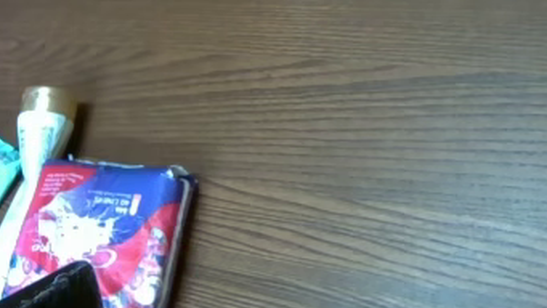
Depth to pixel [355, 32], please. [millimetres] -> about 460 millimetres
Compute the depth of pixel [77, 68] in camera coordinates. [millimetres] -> about 582 millimetres
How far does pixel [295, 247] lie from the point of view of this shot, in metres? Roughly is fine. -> about 0.43 metres
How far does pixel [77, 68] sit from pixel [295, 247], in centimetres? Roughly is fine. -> about 32 centimetres
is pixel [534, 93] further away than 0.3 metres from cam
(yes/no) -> yes
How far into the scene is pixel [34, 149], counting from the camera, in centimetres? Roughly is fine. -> about 50 centimetres
